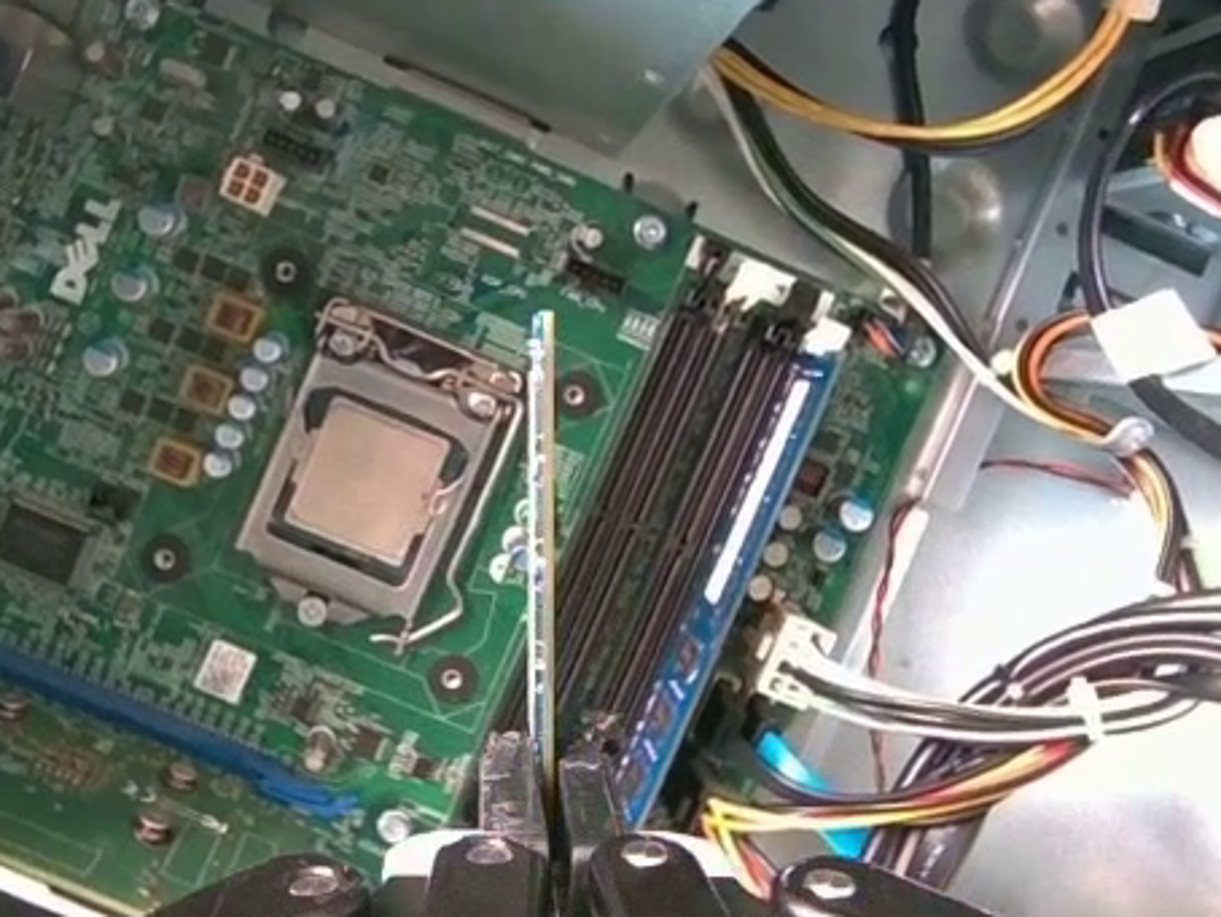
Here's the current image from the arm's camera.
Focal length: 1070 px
Which side should I shove the motherboard seen at [151, 617] from, right or left, so it slides out of the frame across the more distant side edge?
=> Left
Rotate the picture 90 degrees clockwise: which edge, bottom or top, is the CPU socket now closer to?
=> Top
